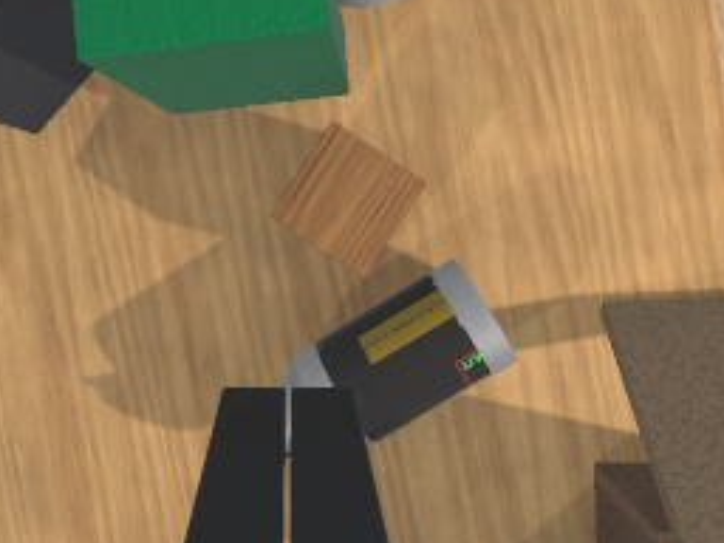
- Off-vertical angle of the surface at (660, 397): 40 degrees
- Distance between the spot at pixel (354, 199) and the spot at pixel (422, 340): 0.08 meters
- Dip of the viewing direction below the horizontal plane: 87 degrees
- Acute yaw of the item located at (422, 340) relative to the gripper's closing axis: 33 degrees
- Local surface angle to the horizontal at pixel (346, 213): 0 degrees
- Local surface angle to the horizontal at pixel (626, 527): 90 degrees
